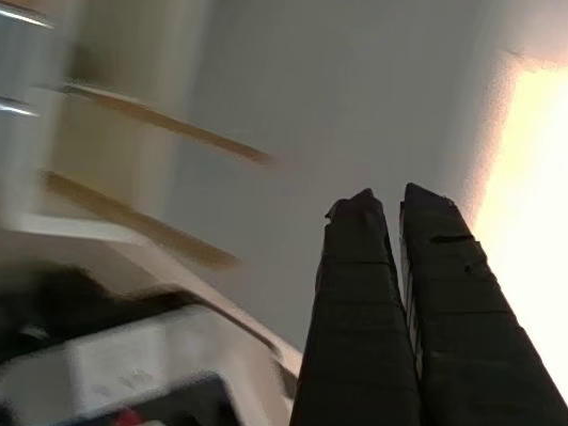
Range to point <157, 374>? Tell me briefly.
82.6 centimeters, roughly.
Depth order question: does point <126, 405> come after point <43, 287> going away from the camera? Return a boolean.
false
What's the depth of point <107, 304> in this frame? Tell me briefly.
It's about 86.5 centimeters away.
Compute the norm of the vector from point <91, 361> to point <126, 405>. Tell me briefly.
Just about 8.3 centimeters.
In this picture, how far from the camera is point <96, 333>? Tell me briefly.
Depth: 79.5 centimeters.
